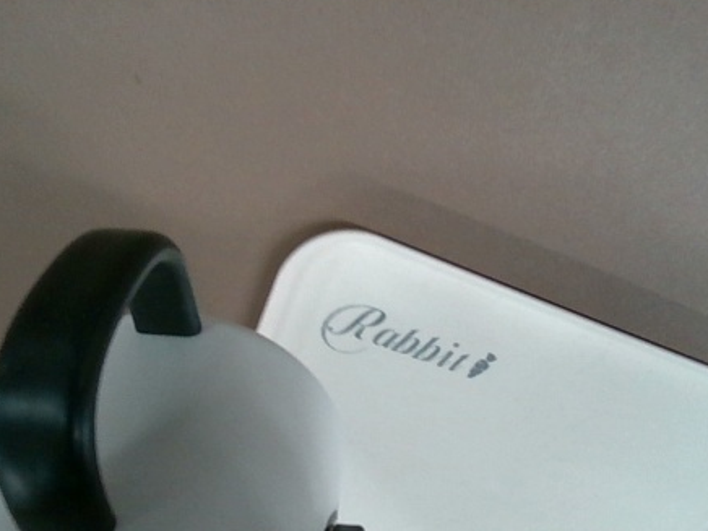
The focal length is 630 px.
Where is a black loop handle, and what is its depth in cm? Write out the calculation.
Pixel: (112, 270)
Edge pixels: (18, 527), (147, 233)
Apparent size = √((147 − 18)² + (527 − 233)²) = 321 px
Real size ≈ 5.4 cm
Distance from the camera = focal length × real size ÷ apparent size = 630 × 5.4 ÷ 321 = 10.6 cm
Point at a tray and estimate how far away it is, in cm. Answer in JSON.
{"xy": [556, 476], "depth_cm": 34.9}
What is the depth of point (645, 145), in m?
0.275
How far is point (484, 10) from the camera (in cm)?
24.9
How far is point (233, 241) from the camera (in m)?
0.283
